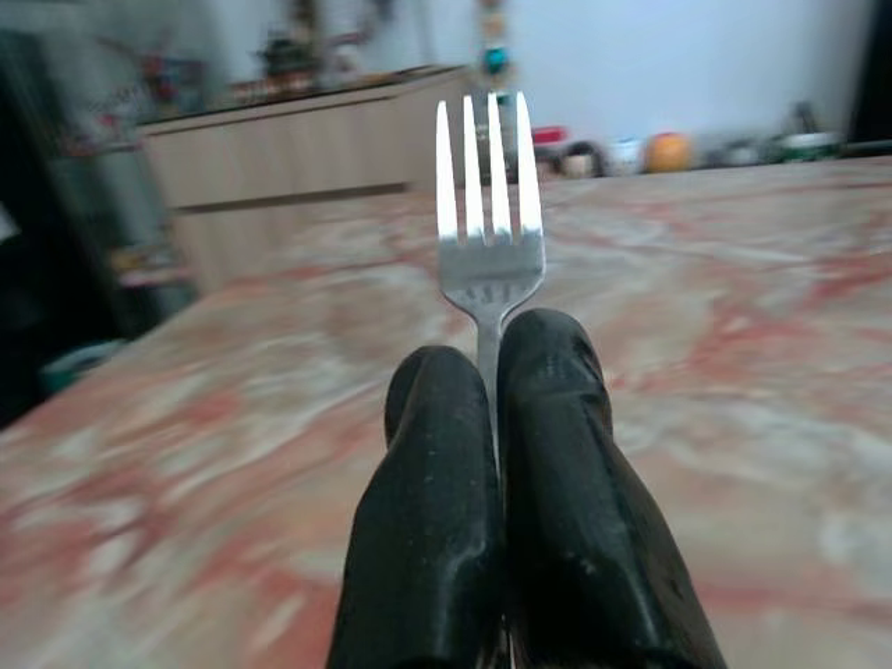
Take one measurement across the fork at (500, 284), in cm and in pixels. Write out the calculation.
True size: about 2.1 cm
Opposite edges: (441, 288), (540, 283)
Apparent size = sqrt((540 - 441)^2 + (288 - 283)^2) = 99 px
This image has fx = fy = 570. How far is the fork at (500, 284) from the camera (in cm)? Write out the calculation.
Depth = focal length * true size / apparent size = 570 * 2.1 / 99 = 12.1 cm
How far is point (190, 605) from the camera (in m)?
0.25
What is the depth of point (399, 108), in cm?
94.5
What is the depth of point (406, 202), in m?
0.85
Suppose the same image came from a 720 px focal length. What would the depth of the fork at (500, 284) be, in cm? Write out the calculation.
Depth = focal length * true size / apparent size = 720 * 2.1 / 99 = 15.3 cm
